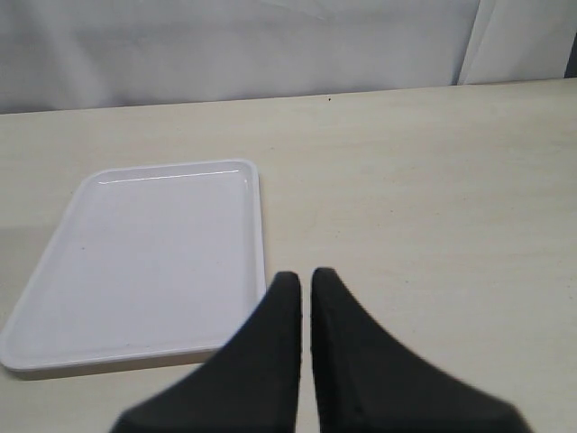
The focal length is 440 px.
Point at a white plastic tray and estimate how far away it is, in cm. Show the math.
Pixel: (151, 268)
Opposite edges: (33, 274), (262, 251)
Span in pixels = √((262 − 33)² + (274 − 251)²) = 230 px
Real span ≈ 19.6 cm
Distance = focal length × real span ÷ span in pixels = 440 × 19.6 ÷ 230 = 37.5 cm
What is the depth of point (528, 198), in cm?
45.0
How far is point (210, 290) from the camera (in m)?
0.370
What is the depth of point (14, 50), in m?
0.634
